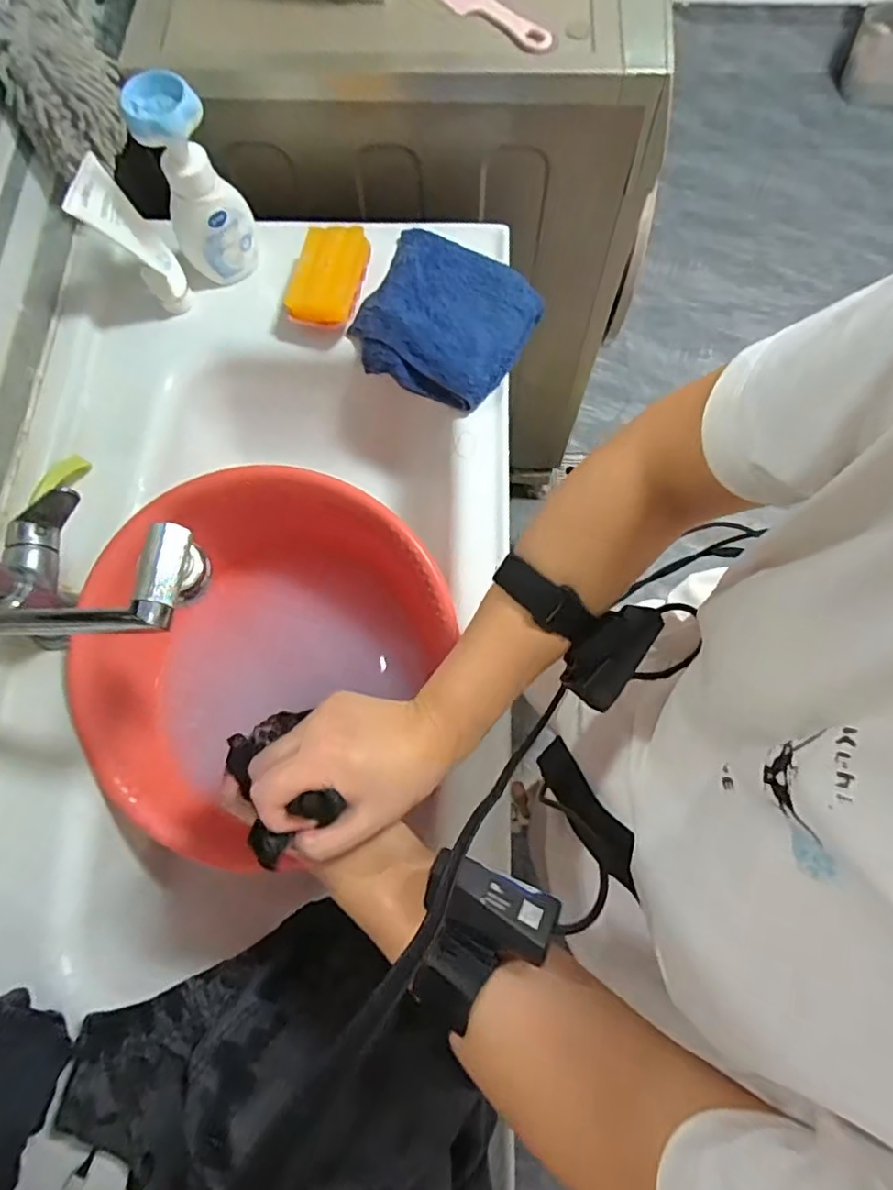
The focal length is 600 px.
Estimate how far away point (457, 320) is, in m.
0.661
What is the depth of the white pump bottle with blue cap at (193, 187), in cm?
63.5
